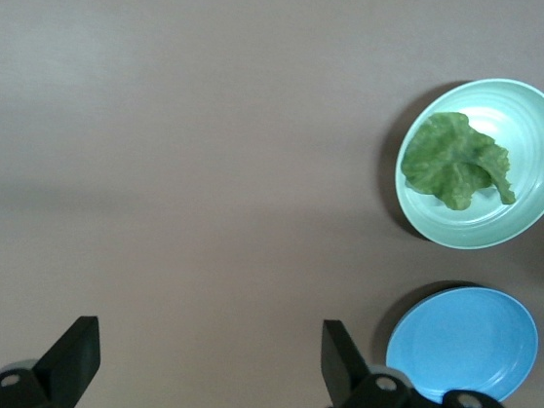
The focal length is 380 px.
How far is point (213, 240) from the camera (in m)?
0.477
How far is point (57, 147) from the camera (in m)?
0.446
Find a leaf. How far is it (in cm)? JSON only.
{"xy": [451, 161], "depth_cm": 42.8}
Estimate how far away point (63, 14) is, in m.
0.410
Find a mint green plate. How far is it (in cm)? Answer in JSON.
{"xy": [503, 108], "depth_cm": 43.2}
